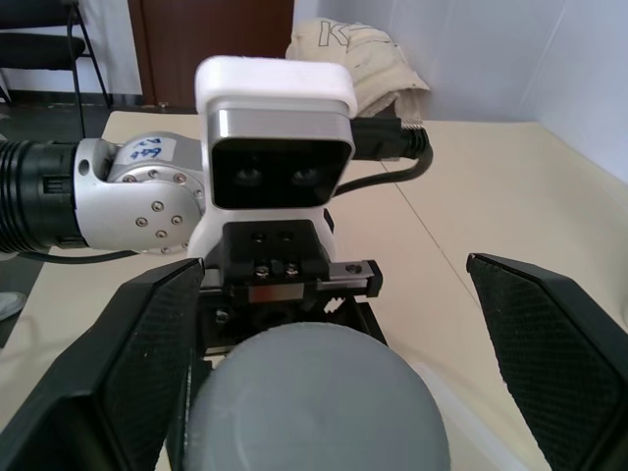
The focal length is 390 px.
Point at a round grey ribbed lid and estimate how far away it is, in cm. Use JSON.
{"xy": [308, 396], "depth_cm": 7.1}
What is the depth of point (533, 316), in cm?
7.5
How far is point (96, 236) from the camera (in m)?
0.190
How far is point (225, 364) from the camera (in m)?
0.076
